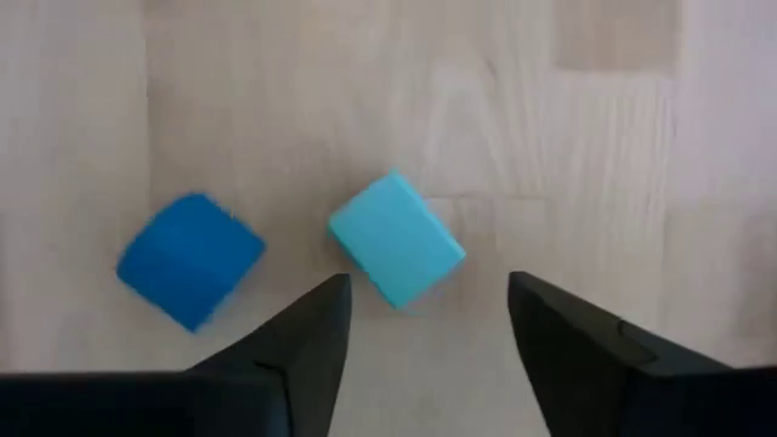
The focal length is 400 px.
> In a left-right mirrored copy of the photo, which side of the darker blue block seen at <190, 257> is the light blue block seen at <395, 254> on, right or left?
Left.
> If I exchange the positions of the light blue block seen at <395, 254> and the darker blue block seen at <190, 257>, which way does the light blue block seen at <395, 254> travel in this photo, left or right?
Left.
